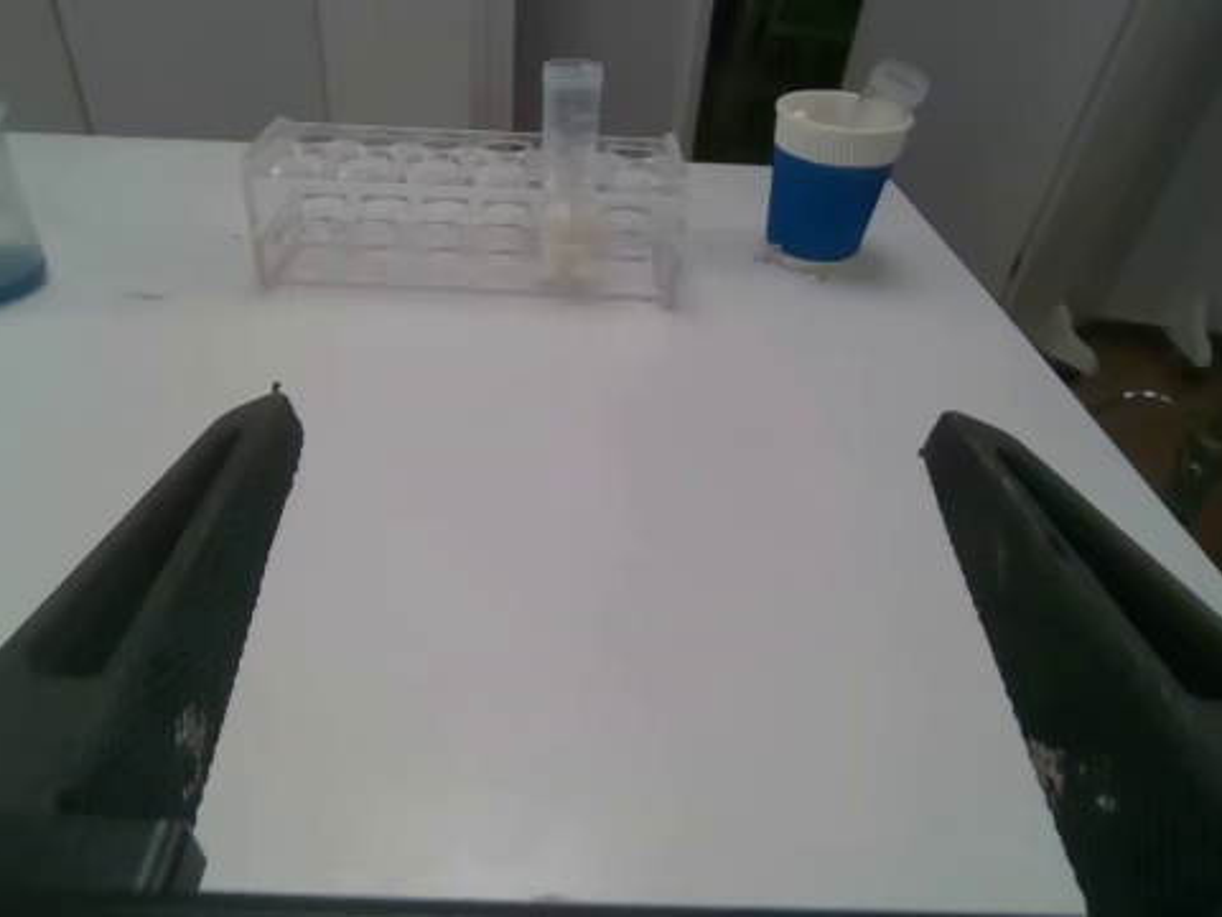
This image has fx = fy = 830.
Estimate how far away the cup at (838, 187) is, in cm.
50.0
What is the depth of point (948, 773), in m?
0.249
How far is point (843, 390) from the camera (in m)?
0.409
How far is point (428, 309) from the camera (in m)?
0.459
